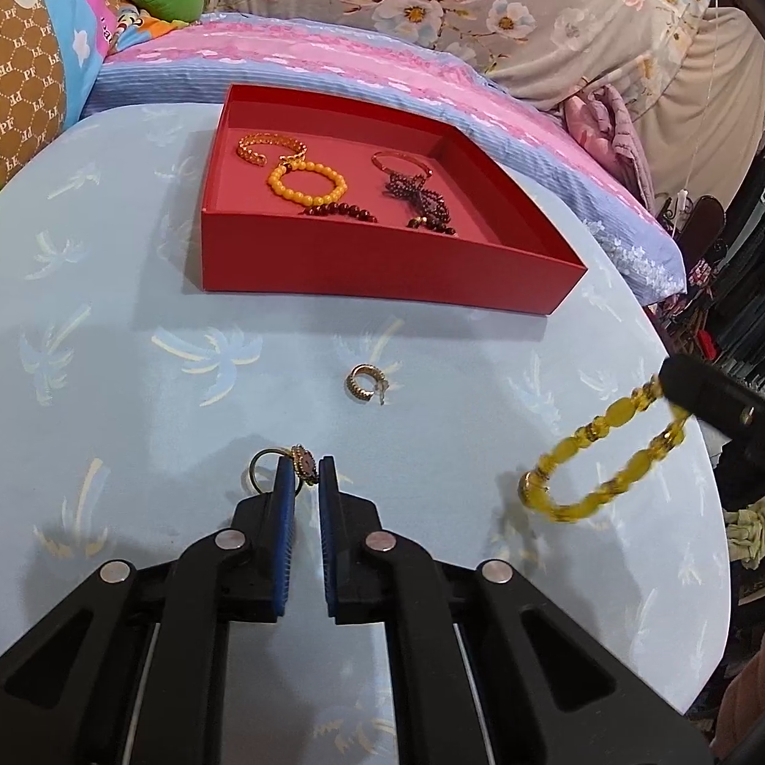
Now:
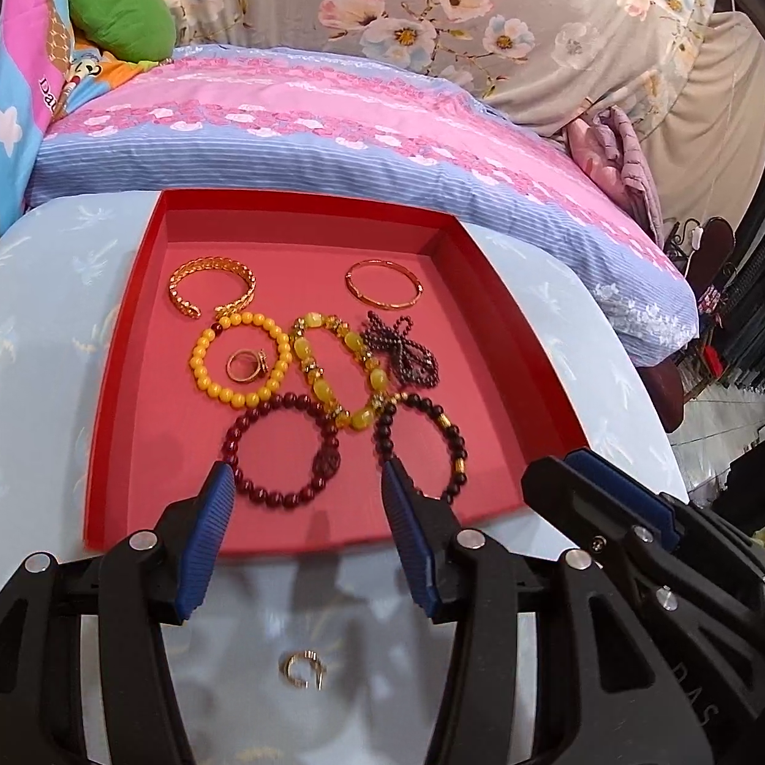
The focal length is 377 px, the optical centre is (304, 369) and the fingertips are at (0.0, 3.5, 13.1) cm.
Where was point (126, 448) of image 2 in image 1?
[226, 216]
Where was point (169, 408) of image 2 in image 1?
[251, 203]
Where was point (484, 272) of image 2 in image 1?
[482, 161]
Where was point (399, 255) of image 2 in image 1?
[412, 154]
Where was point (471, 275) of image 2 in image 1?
[471, 165]
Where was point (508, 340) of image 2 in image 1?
[502, 200]
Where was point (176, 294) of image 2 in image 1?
[247, 149]
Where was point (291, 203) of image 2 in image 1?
[332, 103]
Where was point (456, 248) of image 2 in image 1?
[458, 149]
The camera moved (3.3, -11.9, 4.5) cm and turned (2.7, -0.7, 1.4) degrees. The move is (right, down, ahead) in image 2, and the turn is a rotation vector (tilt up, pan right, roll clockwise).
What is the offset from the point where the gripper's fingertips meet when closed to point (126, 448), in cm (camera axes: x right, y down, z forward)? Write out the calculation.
In image 1: (226, 216)
Lens distortion: too large to triangulate
Depth by eye ≈ 16.7 cm
Right of the camera ≈ -8.7 cm
Down from the camera ≈ 3.9 cm
From the fingertips = (right, down, depth) - fingertips = (-8.7, 3.9, 16.7) - (0.0, 3.5, 13.1) = (-8.7, 0.4, 3.6) cm
Would closing now pinch that exact spot? no
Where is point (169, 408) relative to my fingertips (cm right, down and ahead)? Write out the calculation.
In image 1: (251, 203)
Lens distortion: too large to triangulate
Depth by eye ≈ 19.3 cm
Right of the camera ≈ -7.3 cm
Down from the camera ≈ 2.1 cm
From the fingertips = (right, down, depth) - fingertips = (-7.3, 2.1, 19.3) - (0.0, 3.5, 13.1) = (-7.3, -1.4, 6.2) cm
Would closing now pinch that exact spot? no
